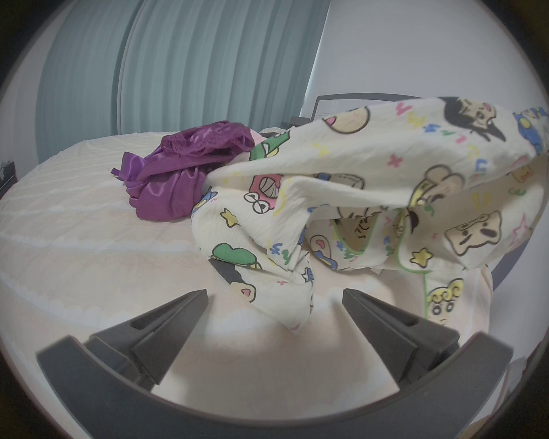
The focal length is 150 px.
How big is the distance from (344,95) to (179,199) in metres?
1.158

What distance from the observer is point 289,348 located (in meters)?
0.078

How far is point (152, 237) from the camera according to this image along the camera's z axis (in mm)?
126

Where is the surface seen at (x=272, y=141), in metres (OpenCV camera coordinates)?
(-0.001, -0.066, 0.117)

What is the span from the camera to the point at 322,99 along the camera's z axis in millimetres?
949

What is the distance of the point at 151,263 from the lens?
0.104m

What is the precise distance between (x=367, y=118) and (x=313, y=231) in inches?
3.99

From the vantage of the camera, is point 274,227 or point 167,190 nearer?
point 274,227

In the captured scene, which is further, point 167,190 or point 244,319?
point 167,190

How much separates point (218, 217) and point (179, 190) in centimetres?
5.2

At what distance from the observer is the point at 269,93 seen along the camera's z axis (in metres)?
1.150

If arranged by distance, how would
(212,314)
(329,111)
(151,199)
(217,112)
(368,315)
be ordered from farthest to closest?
(217,112) → (329,111) → (151,199) → (212,314) → (368,315)

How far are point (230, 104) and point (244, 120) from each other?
0.197 metres

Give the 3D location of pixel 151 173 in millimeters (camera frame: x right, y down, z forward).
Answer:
(-131, -49, 128)

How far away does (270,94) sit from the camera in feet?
3.799

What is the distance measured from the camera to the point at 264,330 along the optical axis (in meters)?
0.086

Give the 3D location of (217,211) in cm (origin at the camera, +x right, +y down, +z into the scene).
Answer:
(-5.0, -0.8, 12.7)

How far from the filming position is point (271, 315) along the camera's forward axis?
0.095 m

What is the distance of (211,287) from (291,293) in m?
0.063

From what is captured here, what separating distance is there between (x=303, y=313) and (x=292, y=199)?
3.37 inches

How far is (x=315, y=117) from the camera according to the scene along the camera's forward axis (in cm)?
105.0

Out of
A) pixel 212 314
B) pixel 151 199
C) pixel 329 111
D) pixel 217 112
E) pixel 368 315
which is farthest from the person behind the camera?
pixel 217 112

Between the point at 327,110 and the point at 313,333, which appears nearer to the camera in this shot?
the point at 313,333
